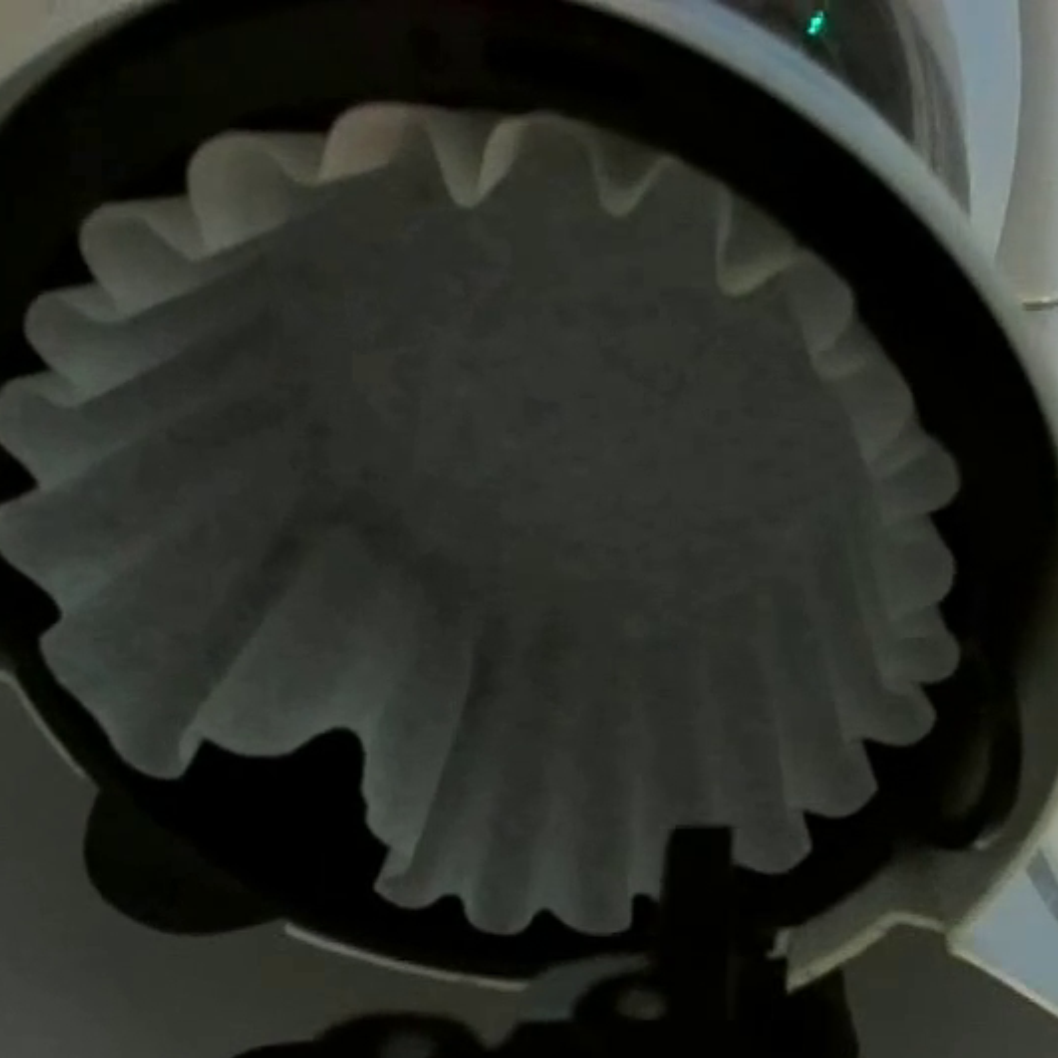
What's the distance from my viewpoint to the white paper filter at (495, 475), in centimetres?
~23 cm.
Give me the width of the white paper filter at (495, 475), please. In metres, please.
~0.12 m.
